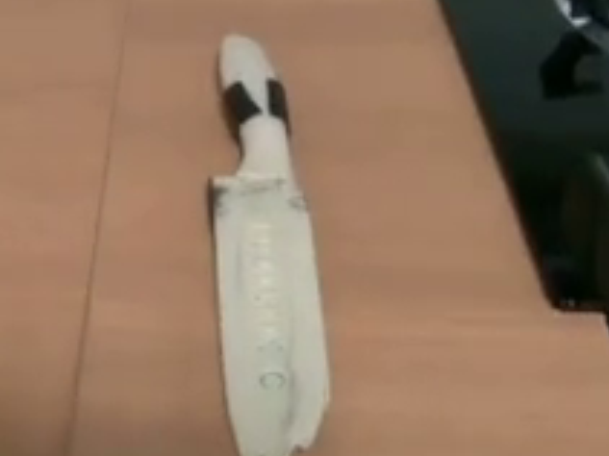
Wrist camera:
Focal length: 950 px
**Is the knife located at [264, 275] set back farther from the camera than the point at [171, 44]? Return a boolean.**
False

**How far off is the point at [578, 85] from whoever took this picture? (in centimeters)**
Looks like 53.0 centimeters.

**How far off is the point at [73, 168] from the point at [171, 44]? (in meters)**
Just about 0.120 meters.

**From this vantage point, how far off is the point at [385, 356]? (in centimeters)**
Roughly 38.7 centimeters.

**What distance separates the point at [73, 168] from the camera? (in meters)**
Close to 0.447 meters.

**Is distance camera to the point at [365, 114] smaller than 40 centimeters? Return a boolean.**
False

